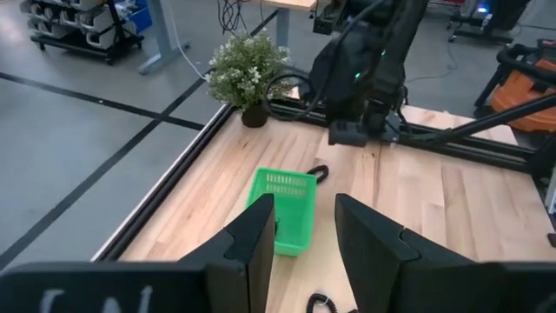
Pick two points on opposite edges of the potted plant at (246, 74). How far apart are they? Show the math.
Actual size ≈ 12.9 cm
Edges: (210, 61), (267, 82)
Size in the image = √((267 − 210)² + (82 − 61)²) = 61 px
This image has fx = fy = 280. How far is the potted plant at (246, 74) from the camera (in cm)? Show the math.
Depth = focal length × actual size / size in the image = 280 × 12.9 / 61 = 59.2 cm
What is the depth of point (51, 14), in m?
2.515
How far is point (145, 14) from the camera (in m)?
3.225
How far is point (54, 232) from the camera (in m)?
1.419
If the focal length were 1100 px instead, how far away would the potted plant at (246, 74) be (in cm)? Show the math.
Depth = focal length × actual size / size in the image = 1100 × 12.9 / 61 = 232.6 cm
